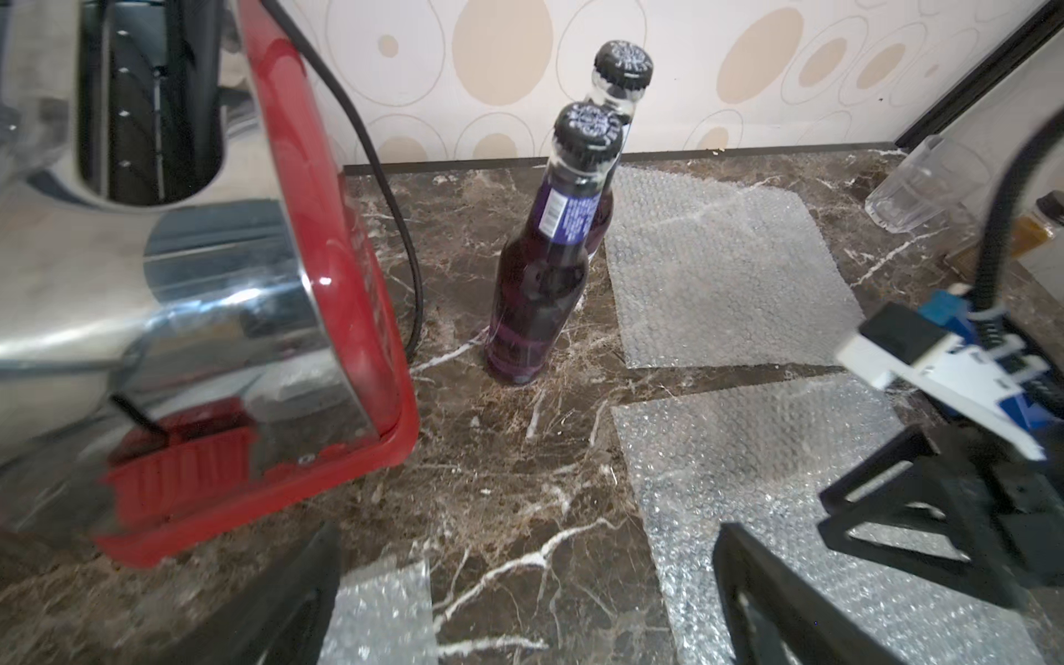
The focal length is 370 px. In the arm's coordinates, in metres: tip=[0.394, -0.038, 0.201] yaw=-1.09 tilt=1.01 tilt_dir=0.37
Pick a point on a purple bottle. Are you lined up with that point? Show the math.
Purple bottle: pixel (541, 280)
Going straight down, the gripper lands at: (482, 556)
Offset right in the image ≈ 0.017 m
Offset up in the image ≈ 0.121 m
Image right, in the arm's axes = (cos(yaw), sin(yaw)) = (cos(-1.09), sin(-1.09)) = (0.462, -0.887)
Image up, in the arm's axes = (-sin(yaw), cos(yaw)) = (0.887, 0.462)
Move = offset right × image right + offset up × image up = 0.017 × (0.462, -0.887) + 0.121 × (0.887, 0.462) = (0.115, 0.041) m
Goal = tip + move = (0.394, -0.038) + (0.115, 0.041) = (0.509, 0.003) m
Distance to move = √(0.115² + 0.041²) = 0.122 m
Lined up (within 0.02 m)? 0.122 ≥ 0.02, so no
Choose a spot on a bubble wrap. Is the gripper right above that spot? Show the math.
Bubble wrap: pixel (729, 287)
Going straight down, the gripper lands at: (482, 556)
Offset right in the image ≈ 0.260 m
Offset up in the image ≈ 0.243 m
Image right, in the arm's axes = (cos(yaw), sin(yaw)) = (cos(-1.09), sin(-1.09)) = (0.462, -0.887)
Image up, in the arm's axes = (-sin(yaw), cos(yaw)) = (0.887, 0.462)
Move = offset right × image right + offset up × image up = 0.260 × (0.462, -0.887) + 0.243 × (0.887, 0.462) = (0.336, -0.118) m
Goal = tip + move = (0.394, -0.038) + (0.336, -0.118) = (0.730, -0.156) m
Distance to move = √(0.336² + (-0.118)²) = 0.356 m
Lined up (within 0.02 m)? 0.356 ≥ 0.02, so no
